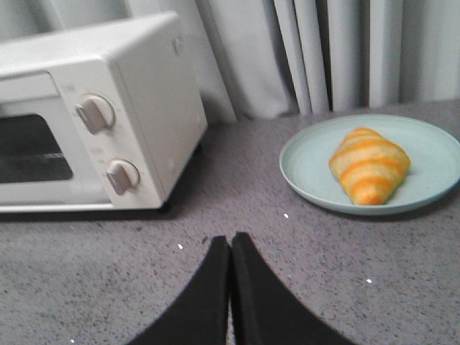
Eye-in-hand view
<question>fingertips to the bread at (370, 165) under 0.7 m?
1. Yes 2. No</question>
<answer>1. Yes</answer>
<question>Fingertips to the teal plate at (309, 161), what's the distance?
1. 0.366 m 2. 0.668 m</question>
<answer>1. 0.366 m</answer>
